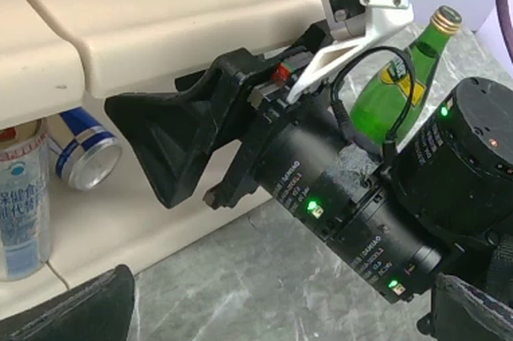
Horizontally, the gold cap at [446, 18] falls on this side of the gripper in the photo: right
To line up with the gripper, the blue-silver can at [85, 151] must be moved to the right in this image.
For the blue-silver can at [85, 151] versus the gold cap at [446, 18] in the camera frame, the vertical direction is down.
